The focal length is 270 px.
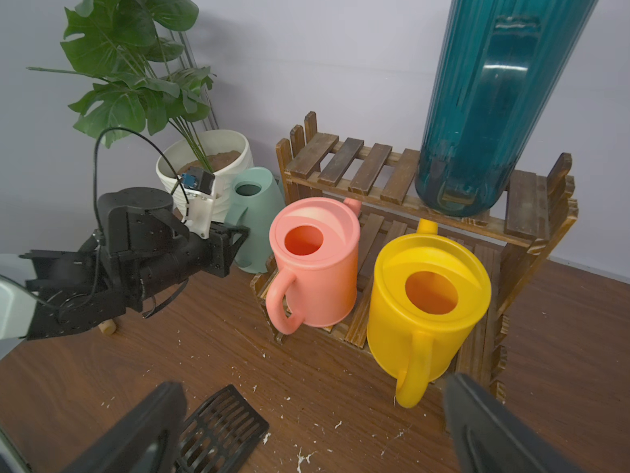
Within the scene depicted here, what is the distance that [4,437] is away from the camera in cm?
42.3

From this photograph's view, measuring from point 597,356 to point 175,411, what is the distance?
1.959 feet

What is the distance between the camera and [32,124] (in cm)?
46.8

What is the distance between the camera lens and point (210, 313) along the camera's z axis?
0.534 metres

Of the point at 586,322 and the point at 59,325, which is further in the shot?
the point at 586,322

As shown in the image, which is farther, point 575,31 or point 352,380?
point 352,380

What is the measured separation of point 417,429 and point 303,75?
616mm

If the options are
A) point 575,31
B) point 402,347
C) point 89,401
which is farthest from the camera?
point 89,401

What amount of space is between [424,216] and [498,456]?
24.1cm

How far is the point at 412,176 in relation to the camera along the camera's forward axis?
12.26 inches

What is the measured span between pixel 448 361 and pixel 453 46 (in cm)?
24.2

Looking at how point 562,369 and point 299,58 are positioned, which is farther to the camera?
point 299,58

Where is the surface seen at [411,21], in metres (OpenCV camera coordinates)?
(0.147, -0.307, 0.423)

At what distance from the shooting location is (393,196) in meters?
0.294

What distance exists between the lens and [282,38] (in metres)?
0.530

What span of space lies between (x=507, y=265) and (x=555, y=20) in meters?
0.256

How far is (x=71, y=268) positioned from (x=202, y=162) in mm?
382

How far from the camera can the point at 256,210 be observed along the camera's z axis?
0.483 m

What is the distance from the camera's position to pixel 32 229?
50.9cm

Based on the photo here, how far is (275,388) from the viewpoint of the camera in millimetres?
435

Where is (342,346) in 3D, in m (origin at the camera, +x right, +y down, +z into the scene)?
(0.048, 0.176, 0.466)

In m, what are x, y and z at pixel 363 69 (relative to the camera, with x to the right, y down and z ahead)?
(0.089, -0.286, 0.502)

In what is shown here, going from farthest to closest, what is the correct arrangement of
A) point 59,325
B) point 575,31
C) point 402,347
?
point 59,325
point 402,347
point 575,31
